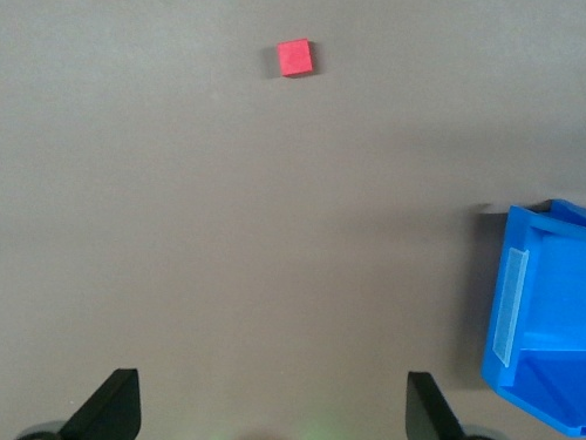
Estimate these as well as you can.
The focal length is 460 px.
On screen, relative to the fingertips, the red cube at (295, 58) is higher.
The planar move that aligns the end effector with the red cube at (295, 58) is 0.2cm to the right and 22.1cm up.
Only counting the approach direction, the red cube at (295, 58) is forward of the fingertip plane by 36.1cm.
